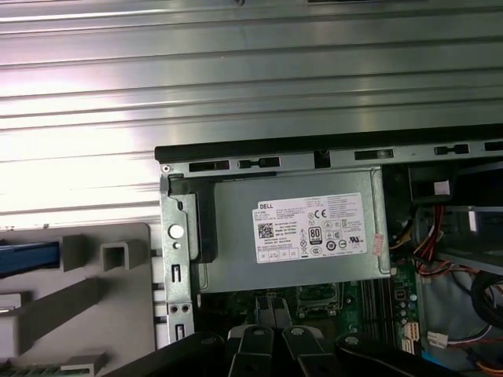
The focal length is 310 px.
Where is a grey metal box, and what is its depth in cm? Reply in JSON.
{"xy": [234, 271], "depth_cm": 21.4}
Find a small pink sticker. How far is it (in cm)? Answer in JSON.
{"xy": [378, 237], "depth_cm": 21.7}
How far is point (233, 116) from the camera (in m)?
0.38
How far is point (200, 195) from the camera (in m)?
0.21
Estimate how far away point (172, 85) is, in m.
0.38
